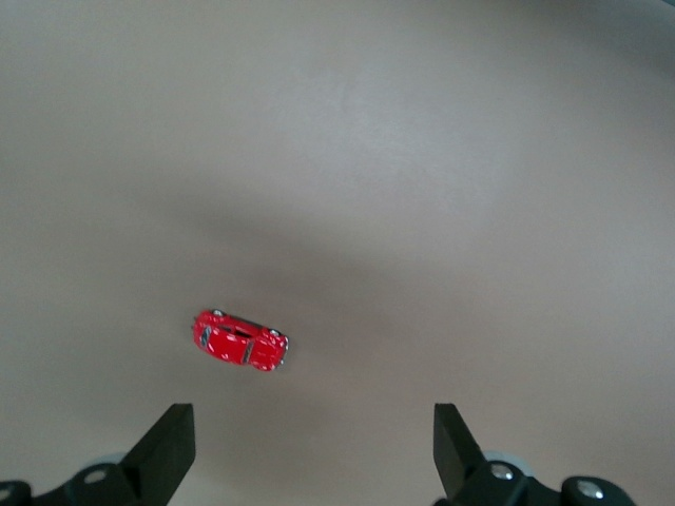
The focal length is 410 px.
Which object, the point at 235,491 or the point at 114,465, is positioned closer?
the point at 114,465

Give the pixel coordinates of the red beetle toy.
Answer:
(239, 338)

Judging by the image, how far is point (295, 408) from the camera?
39.1 centimetres

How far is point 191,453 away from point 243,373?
9.41 inches

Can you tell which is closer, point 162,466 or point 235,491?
point 162,466

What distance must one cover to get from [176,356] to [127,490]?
11.78 inches

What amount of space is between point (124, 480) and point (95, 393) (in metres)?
0.34

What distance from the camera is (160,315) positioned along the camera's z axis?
14.38 inches

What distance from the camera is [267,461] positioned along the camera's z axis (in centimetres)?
40.7

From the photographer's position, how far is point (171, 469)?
0.13 meters

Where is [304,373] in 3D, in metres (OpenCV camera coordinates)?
(-0.034, 0.108, 0.381)

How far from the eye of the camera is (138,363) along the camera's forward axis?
0.38 m

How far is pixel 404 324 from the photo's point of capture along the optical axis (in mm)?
361

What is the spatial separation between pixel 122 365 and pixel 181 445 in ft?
0.93

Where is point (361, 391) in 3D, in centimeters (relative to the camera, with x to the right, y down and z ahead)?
(1.9, 12.6, 38.3)

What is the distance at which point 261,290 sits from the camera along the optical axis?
14.12 inches

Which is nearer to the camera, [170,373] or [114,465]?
[114,465]

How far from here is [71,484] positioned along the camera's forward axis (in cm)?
10.1
